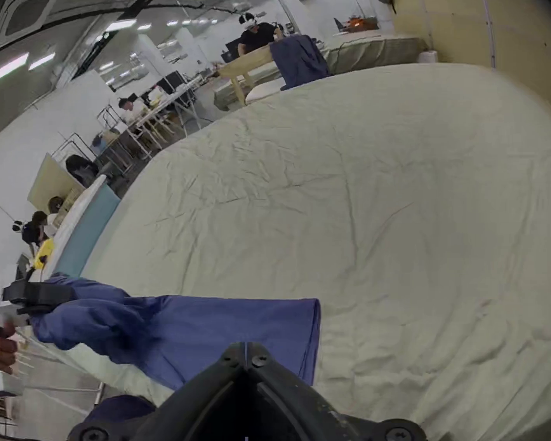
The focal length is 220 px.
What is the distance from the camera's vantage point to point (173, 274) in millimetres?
410

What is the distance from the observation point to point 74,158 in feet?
8.80

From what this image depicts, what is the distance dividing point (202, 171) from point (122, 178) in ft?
12.93

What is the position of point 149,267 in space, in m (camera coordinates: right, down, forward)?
(-0.302, 0.109, 0.463)

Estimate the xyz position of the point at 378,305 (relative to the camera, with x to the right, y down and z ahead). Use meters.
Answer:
(0.123, 0.095, 0.229)

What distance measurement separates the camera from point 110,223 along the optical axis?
2.680 feet

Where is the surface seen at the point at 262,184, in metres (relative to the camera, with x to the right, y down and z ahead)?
(-0.028, -0.080, 0.482)

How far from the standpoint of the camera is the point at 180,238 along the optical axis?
0.48 metres

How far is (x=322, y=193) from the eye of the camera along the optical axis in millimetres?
389

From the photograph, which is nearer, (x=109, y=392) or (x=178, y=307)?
(x=178, y=307)

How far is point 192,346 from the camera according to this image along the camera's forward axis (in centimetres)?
27.7

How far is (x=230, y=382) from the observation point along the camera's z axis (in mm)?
67

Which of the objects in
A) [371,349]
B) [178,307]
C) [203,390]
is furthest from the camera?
[178,307]

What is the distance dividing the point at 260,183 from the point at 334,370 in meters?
0.39

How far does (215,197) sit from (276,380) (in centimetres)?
49.7

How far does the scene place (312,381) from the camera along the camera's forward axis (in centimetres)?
19.8

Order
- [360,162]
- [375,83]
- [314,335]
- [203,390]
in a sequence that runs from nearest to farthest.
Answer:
1. [203,390]
2. [314,335]
3. [360,162]
4. [375,83]

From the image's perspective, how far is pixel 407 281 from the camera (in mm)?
234

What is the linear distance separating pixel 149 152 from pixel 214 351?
4303 mm

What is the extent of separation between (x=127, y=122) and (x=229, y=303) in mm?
4084

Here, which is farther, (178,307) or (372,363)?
(178,307)

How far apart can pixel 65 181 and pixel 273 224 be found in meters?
3.66

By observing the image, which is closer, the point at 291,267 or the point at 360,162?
the point at 291,267
